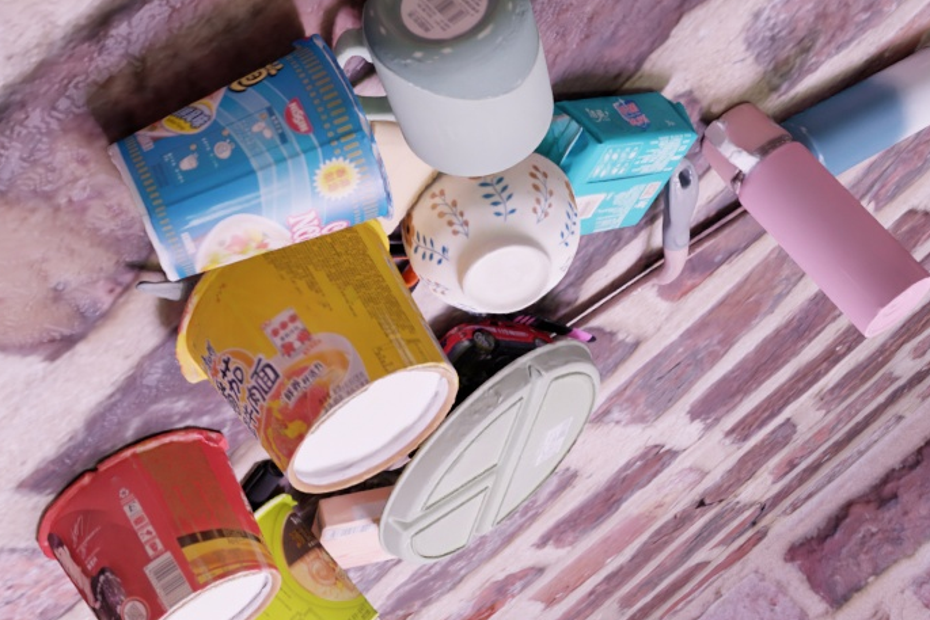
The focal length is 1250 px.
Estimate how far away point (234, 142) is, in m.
0.54
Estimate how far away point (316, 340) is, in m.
0.65
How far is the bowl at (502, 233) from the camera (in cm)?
77.1
